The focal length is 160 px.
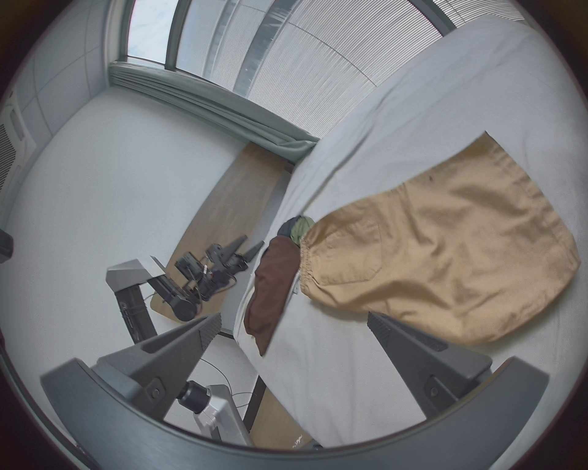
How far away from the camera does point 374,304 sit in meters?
0.219

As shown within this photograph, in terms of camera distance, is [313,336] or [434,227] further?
[313,336]

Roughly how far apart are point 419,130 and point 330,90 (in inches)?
36.26

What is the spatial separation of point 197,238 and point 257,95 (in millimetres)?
1146

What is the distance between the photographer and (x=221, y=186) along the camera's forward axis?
1049mm

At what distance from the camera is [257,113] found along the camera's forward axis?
3.326 feet

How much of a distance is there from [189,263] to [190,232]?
65.2 centimetres

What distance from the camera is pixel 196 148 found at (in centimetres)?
104.3

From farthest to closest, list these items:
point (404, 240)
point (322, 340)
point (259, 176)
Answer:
point (259, 176)
point (322, 340)
point (404, 240)

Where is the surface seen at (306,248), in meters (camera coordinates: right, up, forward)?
(0.034, -0.035, 0.414)

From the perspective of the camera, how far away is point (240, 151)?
4.002ft

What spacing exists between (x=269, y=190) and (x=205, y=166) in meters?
0.526

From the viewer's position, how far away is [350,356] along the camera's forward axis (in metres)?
0.219

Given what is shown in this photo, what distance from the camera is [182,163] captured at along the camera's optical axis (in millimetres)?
969

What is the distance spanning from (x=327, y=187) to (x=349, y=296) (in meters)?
0.460

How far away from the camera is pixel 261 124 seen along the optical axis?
1089 mm

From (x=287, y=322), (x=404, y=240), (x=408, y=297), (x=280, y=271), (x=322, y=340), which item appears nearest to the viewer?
(x=408, y=297)

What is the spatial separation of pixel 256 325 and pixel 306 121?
1.364m

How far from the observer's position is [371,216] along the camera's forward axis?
0.934ft

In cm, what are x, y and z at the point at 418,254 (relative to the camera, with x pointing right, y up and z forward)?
(17.7, -2.6, 19.0)

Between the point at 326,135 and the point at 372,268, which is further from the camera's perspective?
the point at 326,135

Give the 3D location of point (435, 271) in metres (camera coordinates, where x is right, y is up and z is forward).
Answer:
(0.184, -0.047, 0.159)

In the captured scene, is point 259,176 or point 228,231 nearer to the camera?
point 228,231
